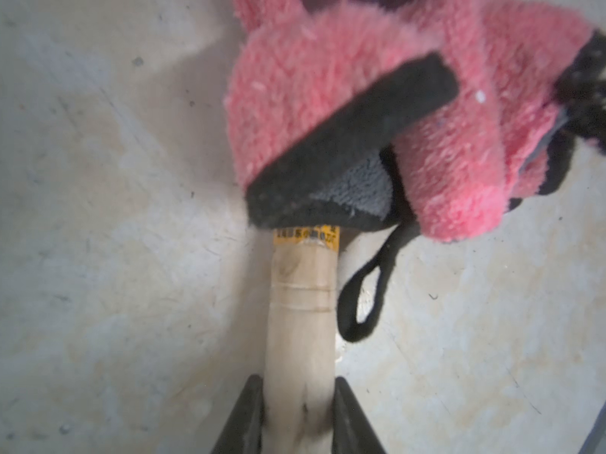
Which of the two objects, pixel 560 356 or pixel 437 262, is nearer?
pixel 437 262

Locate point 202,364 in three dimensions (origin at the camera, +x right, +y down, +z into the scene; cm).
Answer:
(-3.5, 4.5, 8.4)

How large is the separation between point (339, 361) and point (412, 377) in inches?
1.54

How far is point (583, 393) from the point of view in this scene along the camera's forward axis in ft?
0.527

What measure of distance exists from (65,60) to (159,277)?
6.9 centimetres

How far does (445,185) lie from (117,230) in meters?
0.096

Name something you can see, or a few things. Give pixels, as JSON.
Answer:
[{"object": "rigid sickle", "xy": [300, 314]}]

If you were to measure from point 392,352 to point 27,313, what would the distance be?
131 mm

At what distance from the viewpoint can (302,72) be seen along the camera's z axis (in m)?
0.054

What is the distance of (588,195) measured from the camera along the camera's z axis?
174mm

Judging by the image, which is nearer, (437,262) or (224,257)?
(224,257)

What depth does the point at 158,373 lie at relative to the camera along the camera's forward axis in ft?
0.258

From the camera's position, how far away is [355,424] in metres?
0.067

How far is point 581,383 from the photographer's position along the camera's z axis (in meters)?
0.161

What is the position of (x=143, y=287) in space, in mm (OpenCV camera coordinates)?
(-52, 19, 79)

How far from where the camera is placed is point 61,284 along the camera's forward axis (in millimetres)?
72

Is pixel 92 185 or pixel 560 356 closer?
pixel 92 185

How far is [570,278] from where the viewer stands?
163 mm
